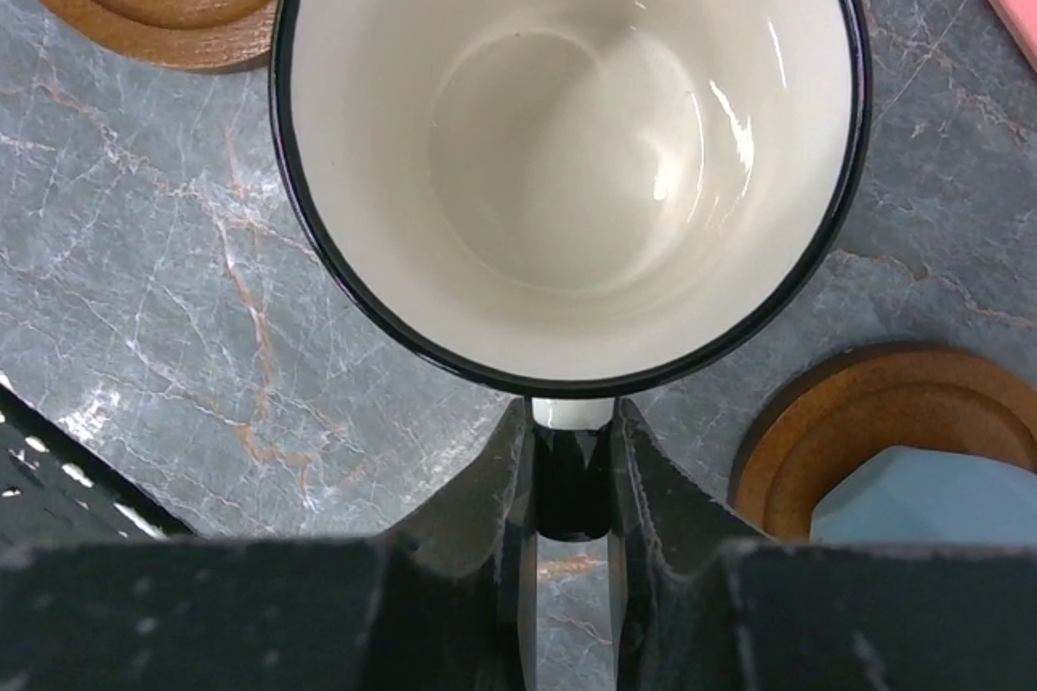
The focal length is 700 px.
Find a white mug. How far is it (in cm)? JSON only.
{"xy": [600, 167], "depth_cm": 14.6}
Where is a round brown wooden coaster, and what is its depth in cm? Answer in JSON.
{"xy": [901, 395], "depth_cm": 21.1}
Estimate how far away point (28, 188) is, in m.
0.21
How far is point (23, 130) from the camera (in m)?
0.21
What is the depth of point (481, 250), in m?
0.14
